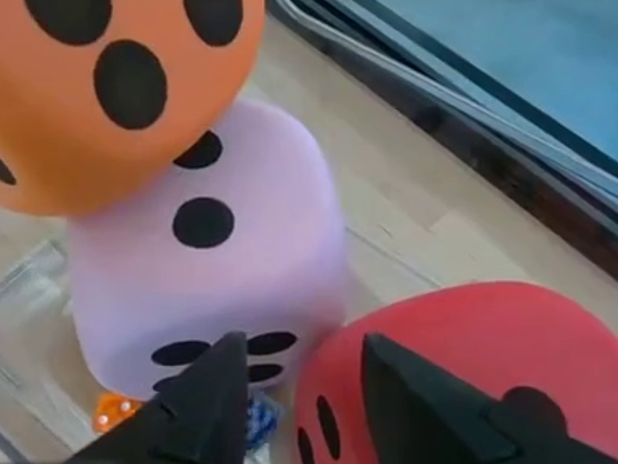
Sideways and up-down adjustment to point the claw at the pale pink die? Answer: 1.0 in to the left; 0.6 in up
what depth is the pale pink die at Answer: around 5.5 in
